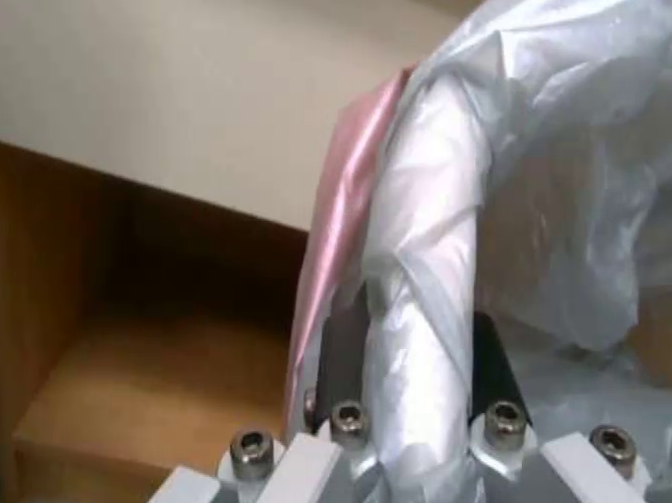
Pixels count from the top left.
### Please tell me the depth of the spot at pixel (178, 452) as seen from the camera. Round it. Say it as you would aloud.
forty-five centimetres

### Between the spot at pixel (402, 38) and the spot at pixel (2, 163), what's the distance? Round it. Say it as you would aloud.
twenty-nine centimetres

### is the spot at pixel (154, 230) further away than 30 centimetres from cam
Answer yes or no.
yes

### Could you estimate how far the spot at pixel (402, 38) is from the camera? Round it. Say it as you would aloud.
thirty centimetres

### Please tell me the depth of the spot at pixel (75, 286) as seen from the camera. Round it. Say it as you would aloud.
fifty-one centimetres

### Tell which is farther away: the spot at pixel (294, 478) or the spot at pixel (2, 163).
the spot at pixel (2, 163)

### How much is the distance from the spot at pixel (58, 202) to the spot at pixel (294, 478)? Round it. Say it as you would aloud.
forty-four centimetres

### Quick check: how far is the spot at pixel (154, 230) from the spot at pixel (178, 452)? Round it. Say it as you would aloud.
twenty-eight centimetres

